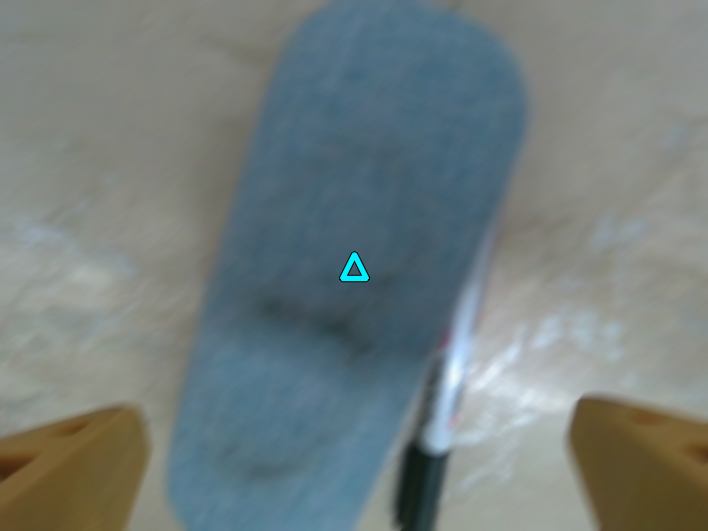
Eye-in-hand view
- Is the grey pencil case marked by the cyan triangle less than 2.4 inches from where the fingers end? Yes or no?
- Yes.
